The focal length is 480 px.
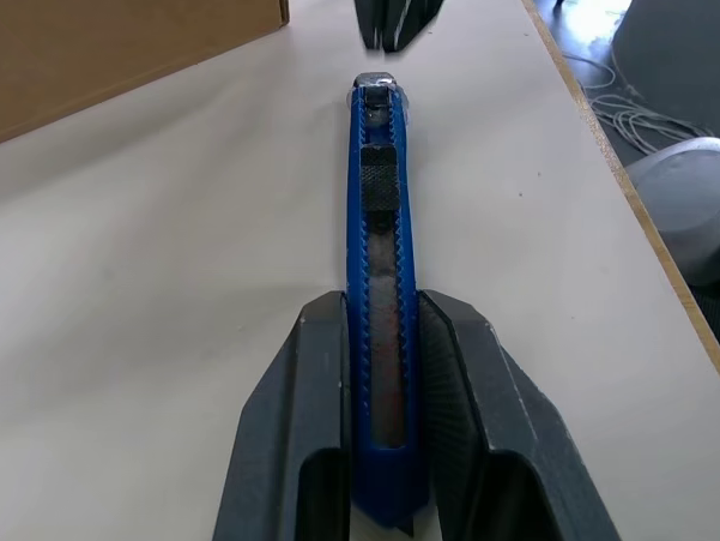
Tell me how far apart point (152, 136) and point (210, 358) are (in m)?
0.088

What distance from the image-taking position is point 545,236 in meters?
0.122

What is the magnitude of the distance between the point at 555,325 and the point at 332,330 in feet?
0.192

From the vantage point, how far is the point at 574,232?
123 mm

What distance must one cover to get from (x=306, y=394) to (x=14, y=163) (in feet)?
0.458

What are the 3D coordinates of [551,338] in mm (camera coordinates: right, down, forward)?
(42, 15, 105)

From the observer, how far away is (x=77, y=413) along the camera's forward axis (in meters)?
0.098

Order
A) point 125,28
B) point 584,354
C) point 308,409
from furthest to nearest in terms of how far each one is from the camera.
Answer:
point 125,28 → point 584,354 → point 308,409

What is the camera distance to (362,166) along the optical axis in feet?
0.383

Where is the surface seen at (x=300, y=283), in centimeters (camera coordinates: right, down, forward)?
(-1.4, 0.3, 11.4)

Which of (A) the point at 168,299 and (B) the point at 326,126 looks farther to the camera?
(B) the point at 326,126

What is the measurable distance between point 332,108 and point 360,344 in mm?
96

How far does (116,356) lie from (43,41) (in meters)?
0.093

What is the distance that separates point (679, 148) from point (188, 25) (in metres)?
0.304

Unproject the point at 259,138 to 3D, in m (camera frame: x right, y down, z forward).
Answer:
(-0.032, -0.042, 0.150)

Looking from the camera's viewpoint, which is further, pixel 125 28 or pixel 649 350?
pixel 125 28

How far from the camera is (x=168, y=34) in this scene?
146 millimetres

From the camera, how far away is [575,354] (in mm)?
103

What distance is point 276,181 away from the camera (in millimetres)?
136

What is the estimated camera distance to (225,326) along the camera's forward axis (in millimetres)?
108

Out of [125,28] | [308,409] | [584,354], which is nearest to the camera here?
[308,409]

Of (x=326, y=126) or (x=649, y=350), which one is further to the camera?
(x=326, y=126)

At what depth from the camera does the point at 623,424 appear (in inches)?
3.71
